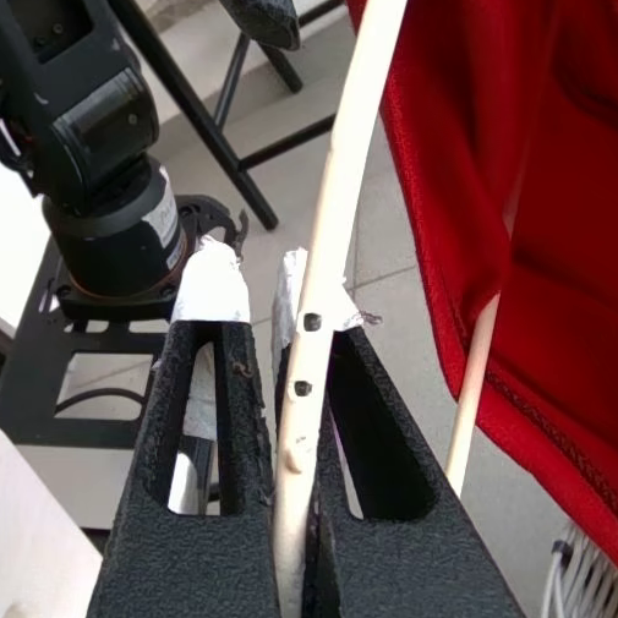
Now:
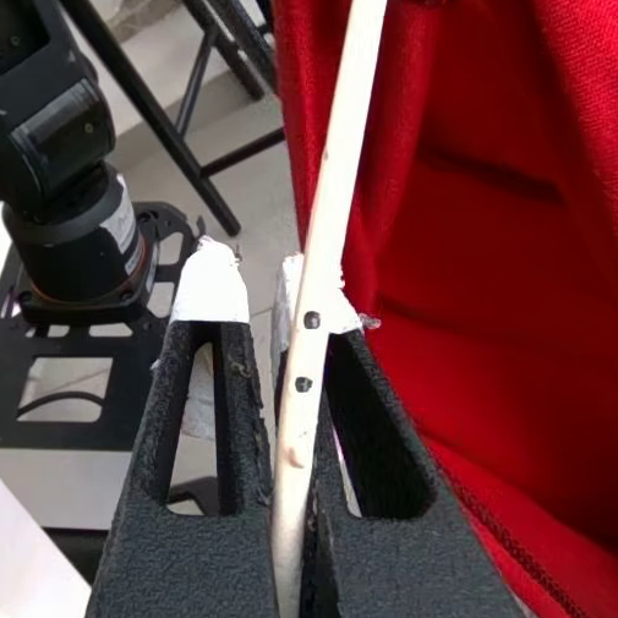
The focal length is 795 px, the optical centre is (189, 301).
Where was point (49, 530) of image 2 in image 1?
[89, 531]
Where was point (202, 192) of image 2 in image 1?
[240, 186]
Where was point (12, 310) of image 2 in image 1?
[51, 304]
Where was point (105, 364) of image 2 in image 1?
[145, 360]
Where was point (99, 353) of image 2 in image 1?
[139, 349]
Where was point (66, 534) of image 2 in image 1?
[105, 535]
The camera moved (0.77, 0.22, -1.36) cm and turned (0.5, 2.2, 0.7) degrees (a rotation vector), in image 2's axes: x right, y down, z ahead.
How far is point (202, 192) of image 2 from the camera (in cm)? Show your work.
In image 1: (240, 186)
Lens distortion: small
With the camera's turn undone = (240, 186) rotated by (-0.5, -2.2, -0.7) degrees = (208, 193)
Shift in x = 208 - 202 = 6 px, too small to triangulate
Depth ≈ 132.5 cm
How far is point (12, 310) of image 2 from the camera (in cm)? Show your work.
In image 1: (51, 304)
Lens distortion: small
With the camera's turn undone = (51, 304) rotated by (-0.5, -2.2, -0.7) degrees = (19, 313)
Shift in x = 19 - 12 = 7 px, too small to triangulate
Depth ≈ 59.9 cm
